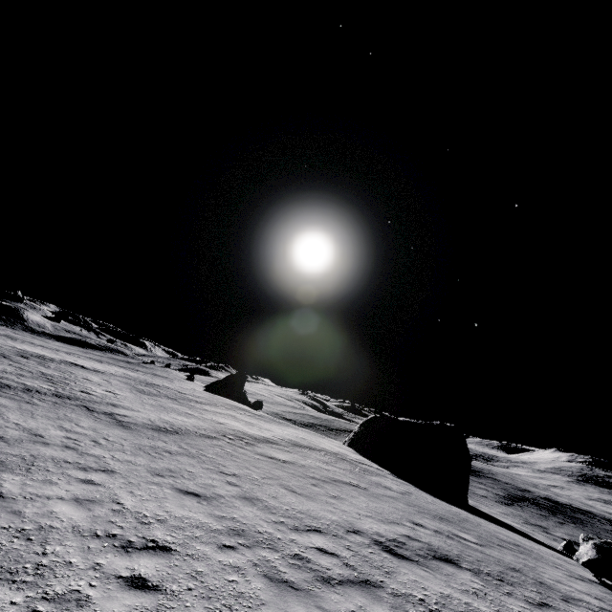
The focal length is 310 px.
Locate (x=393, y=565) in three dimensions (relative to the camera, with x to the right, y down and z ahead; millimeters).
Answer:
(2057, 6105, 7195)

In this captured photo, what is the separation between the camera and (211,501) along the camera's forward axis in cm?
815

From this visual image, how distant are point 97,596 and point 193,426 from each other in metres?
15.7

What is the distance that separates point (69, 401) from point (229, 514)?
46.7ft

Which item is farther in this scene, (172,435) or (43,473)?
(172,435)

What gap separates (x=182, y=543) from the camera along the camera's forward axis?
18.9 feet

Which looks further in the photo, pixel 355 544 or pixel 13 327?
pixel 13 327

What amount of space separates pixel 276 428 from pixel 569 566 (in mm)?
20499

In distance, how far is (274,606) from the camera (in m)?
4.69

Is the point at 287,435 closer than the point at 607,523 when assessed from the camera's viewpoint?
Yes

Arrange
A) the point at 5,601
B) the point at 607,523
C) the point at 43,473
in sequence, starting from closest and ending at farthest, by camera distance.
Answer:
the point at 5,601 < the point at 43,473 < the point at 607,523

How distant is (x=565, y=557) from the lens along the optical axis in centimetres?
1430

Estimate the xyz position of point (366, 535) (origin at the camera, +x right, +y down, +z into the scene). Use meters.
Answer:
(1.74, 6.55, 8.75)

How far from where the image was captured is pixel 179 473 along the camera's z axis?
967cm

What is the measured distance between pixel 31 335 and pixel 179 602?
298 ft

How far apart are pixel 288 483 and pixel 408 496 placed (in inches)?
289

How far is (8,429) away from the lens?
31.5ft

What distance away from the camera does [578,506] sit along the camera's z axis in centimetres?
6862

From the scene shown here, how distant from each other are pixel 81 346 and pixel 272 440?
75.5 meters

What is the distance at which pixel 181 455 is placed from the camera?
11727 millimetres

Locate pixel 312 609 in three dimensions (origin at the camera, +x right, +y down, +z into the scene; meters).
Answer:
(0.10, 4.82, 4.86)

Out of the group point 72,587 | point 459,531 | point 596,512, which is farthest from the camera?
point 596,512

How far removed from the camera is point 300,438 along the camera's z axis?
86.0 ft
